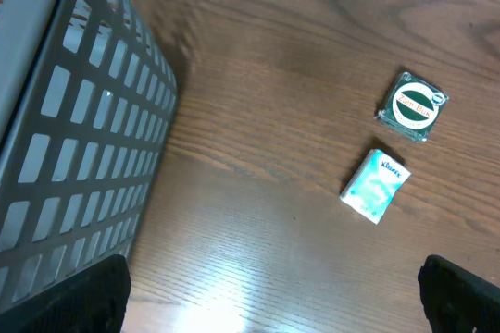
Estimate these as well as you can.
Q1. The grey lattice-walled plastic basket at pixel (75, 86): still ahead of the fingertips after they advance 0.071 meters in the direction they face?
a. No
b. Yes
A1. b.

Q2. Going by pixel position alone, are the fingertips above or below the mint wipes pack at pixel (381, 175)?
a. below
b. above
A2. a.

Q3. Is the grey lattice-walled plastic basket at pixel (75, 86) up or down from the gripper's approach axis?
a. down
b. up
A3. b.

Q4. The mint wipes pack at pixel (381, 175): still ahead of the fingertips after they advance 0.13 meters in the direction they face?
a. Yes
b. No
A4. a.

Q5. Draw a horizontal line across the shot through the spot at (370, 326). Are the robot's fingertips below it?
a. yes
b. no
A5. b.

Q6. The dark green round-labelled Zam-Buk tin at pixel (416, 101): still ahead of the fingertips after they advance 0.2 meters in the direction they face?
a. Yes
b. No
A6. a.

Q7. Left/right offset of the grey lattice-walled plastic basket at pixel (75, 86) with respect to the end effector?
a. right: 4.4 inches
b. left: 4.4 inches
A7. b.

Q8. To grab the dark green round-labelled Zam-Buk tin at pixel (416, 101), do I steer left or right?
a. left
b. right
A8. b.

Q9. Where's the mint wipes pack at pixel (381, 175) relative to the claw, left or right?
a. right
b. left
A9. a.

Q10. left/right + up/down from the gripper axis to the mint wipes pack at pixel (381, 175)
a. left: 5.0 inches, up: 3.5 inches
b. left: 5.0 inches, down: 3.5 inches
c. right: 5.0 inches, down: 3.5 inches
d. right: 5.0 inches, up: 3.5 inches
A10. c.

